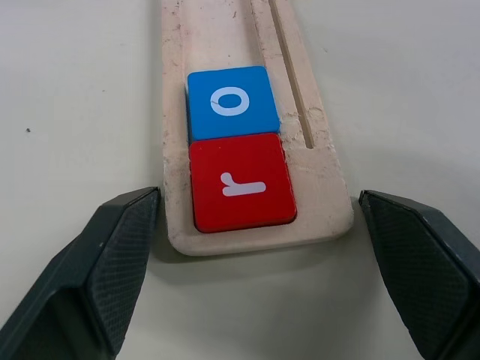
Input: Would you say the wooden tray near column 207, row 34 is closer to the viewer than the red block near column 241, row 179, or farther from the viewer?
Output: farther
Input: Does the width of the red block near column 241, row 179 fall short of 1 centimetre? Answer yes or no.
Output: no
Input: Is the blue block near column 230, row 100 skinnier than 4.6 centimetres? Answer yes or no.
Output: yes
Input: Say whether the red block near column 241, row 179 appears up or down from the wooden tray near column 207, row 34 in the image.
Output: down
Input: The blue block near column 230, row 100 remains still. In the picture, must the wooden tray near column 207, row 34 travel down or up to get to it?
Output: down
